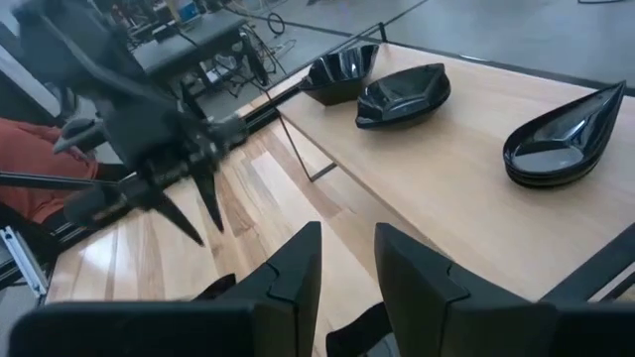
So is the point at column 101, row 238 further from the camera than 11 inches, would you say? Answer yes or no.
Yes.

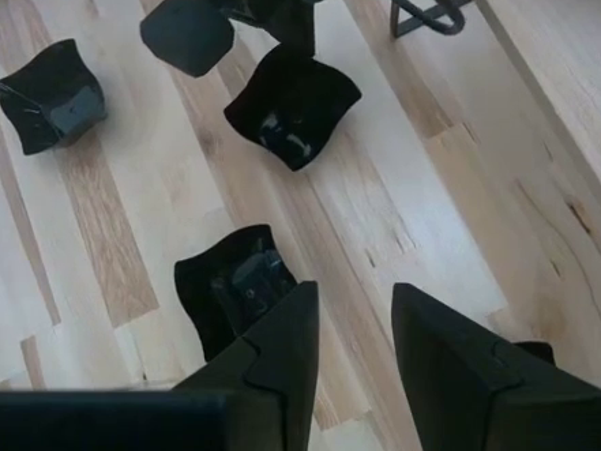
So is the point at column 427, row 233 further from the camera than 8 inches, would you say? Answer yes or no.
Yes.

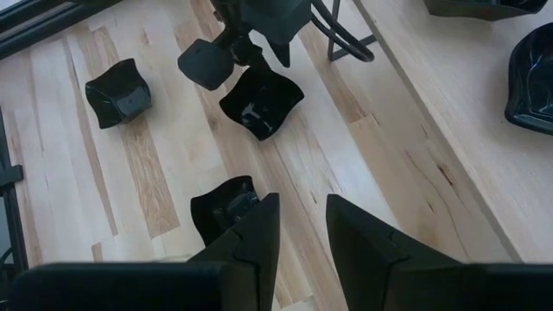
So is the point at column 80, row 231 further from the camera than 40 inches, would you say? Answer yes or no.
No.

